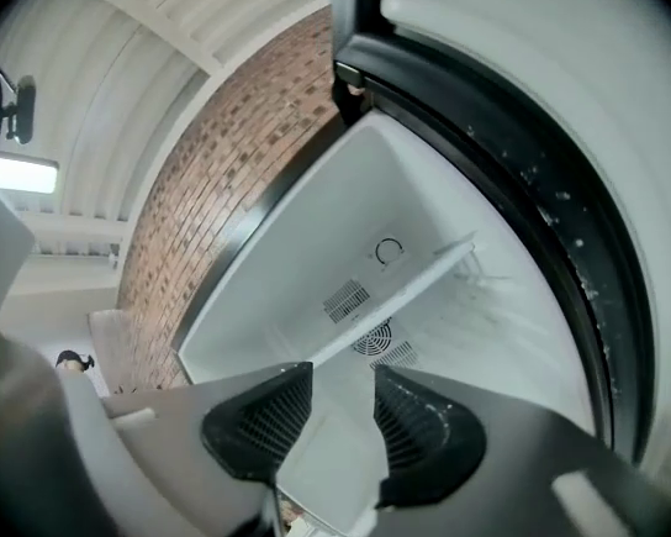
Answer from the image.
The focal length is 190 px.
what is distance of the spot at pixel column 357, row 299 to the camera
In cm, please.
It's roughly 33.3 cm from the lens.

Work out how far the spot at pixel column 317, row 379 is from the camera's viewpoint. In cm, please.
Maybe 36.3 cm.

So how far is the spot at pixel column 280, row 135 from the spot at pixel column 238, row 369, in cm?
69.0 cm or so.

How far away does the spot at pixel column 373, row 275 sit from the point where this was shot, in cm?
32.1 cm from the camera.

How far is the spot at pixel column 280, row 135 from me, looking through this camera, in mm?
Approximately 557 mm.

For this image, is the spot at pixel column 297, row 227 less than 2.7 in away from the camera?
No.

